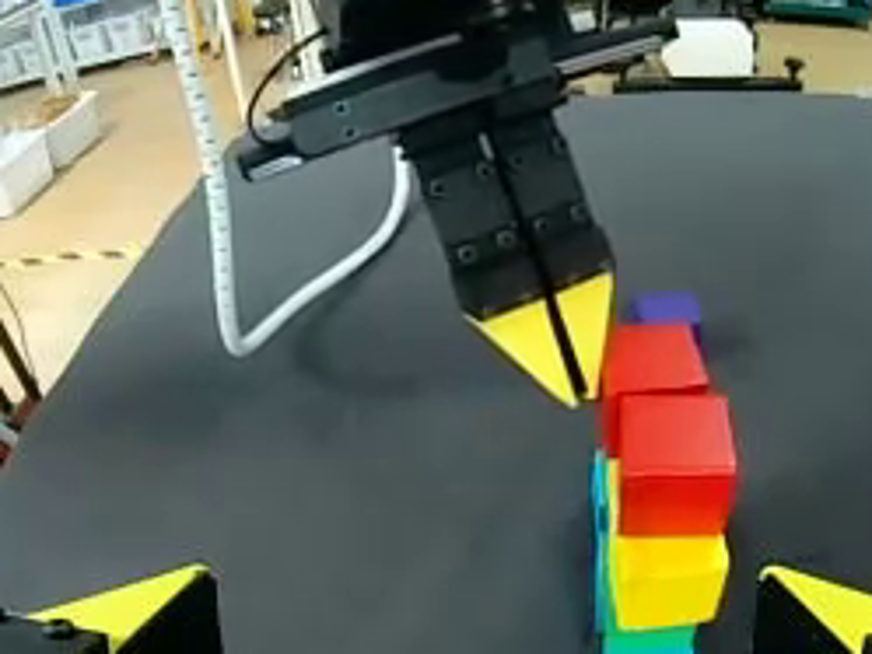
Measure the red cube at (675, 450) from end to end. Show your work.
Real size ≈ 3.9 cm
Endpoints: (675, 396), (675, 536)
Size in pixels = 536 − 396 = 140 px
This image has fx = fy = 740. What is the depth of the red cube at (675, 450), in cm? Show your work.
Depth = focal length × real size ÷ size in pixels = 740 × 3.9 ÷ 140 = 20.6 cm
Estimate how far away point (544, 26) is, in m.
0.20
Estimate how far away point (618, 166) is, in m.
0.58
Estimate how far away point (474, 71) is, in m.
0.20
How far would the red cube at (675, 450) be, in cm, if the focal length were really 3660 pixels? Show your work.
Depth = focal length × real size ÷ size in pixels = 3660 × 3.9 ÷ 140 = 102.0 cm
